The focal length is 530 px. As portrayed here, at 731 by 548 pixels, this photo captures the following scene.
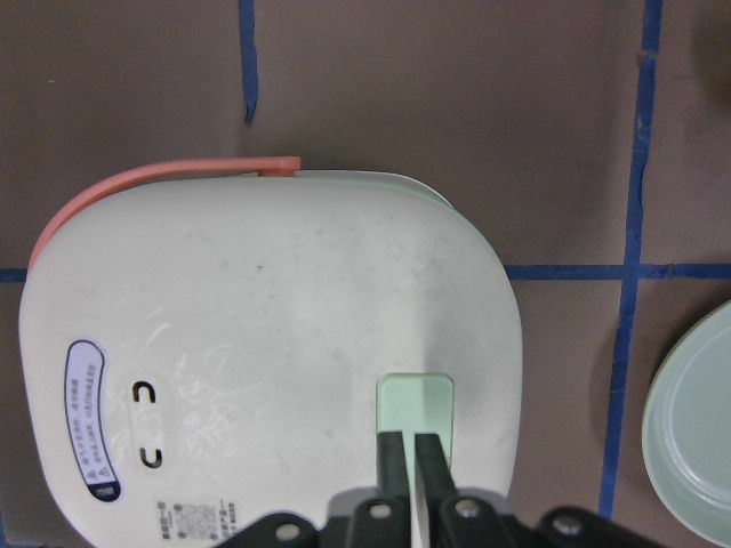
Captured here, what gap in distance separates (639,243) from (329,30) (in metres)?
0.235

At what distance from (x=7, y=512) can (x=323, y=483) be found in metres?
0.397

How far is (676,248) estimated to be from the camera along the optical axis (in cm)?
33.4

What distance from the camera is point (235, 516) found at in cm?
18.7

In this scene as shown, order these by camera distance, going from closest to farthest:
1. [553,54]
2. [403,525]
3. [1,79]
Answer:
[403,525] → [553,54] → [1,79]

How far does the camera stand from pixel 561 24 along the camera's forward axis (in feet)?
1.012

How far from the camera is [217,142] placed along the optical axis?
342 mm

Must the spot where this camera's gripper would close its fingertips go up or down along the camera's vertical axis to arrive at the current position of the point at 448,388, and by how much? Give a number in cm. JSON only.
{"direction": "up", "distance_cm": 2.1}

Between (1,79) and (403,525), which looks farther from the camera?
(1,79)

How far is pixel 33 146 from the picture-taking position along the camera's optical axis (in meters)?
0.354

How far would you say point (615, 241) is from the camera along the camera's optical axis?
0.336 metres

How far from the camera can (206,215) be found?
0.170 m

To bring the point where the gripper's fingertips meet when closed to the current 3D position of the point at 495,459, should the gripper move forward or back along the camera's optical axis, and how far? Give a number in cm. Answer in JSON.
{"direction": "forward", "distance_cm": 2.3}

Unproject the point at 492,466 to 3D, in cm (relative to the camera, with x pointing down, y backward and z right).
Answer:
(6.8, -18.4, 4.2)

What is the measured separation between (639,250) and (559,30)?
0.474 feet

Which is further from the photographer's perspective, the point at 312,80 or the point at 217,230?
the point at 312,80

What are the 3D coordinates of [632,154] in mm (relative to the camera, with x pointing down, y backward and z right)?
(-71, -323, 159)

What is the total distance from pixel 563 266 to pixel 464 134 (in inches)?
4.22

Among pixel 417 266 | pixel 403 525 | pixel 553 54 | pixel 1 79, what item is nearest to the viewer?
pixel 403 525

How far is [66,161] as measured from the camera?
0.355 m

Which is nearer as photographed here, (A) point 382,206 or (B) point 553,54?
(A) point 382,206

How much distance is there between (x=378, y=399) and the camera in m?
0.174

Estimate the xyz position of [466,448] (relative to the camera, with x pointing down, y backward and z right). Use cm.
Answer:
(6.0, -17.9, 3.2)

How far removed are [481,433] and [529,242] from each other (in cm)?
18.9

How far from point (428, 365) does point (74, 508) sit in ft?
0.469

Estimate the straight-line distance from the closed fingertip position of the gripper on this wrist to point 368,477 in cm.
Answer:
2.7

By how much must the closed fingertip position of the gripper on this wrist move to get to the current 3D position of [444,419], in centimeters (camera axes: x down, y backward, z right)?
(-1.1, -1.5, 1.3)
